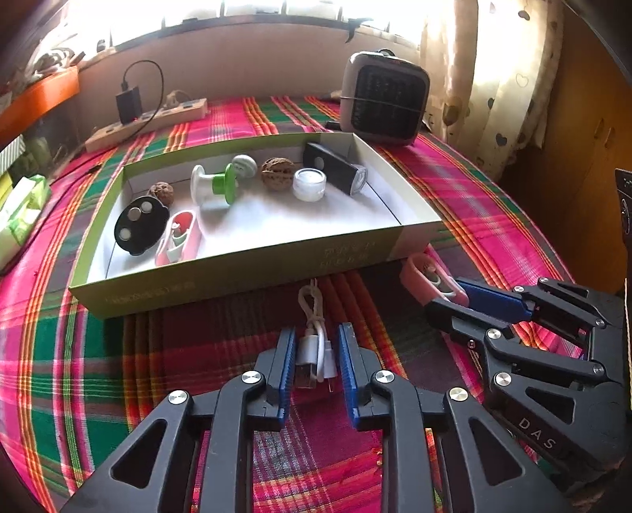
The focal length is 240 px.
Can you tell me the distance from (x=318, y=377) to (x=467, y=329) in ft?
0.252

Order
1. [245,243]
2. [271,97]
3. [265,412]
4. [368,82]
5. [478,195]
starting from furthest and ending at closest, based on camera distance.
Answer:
[271,97] → [478,195] → [368,82] → [245,243] → [265,412]

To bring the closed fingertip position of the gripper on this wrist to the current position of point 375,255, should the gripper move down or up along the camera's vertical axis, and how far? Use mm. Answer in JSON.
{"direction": "up", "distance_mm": 43}

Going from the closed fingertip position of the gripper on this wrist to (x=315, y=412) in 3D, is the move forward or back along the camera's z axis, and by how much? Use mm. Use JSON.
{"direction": "back", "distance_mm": 27}

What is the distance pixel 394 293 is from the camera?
15.2cm

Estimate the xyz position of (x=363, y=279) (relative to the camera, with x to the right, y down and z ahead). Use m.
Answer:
(0.032, 0.008, 0.156)

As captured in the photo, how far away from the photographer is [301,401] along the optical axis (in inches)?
4.17

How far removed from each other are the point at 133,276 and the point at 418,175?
0.297m

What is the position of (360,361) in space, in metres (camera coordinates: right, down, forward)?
(0.017, 0.035, 0.086)

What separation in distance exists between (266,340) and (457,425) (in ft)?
0.328

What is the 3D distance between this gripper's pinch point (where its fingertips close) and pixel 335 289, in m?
0.031

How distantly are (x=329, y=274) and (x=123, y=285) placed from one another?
12.3 centimetres

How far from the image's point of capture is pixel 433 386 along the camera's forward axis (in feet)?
0.376

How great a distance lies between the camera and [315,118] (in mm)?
354

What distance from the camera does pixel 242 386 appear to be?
71 millimetres

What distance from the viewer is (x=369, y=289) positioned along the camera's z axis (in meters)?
0.152

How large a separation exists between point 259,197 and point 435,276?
14.8 cm

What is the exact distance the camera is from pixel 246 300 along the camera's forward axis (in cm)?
13.7

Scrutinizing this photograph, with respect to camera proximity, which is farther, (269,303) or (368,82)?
(368,82)

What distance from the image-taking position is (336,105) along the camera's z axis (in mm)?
431

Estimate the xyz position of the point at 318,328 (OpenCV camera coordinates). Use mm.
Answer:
(2, 30, 118)

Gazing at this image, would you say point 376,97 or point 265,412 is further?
point 376,97

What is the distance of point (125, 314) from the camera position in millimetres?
113

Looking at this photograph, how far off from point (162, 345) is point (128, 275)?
0.044 meters

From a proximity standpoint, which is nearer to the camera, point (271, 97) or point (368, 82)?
point (368, 82)

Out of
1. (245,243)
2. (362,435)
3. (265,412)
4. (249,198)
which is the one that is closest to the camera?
(265,412)

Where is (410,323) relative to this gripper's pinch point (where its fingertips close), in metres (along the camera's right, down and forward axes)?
(0.059, -0.001, 0.009)
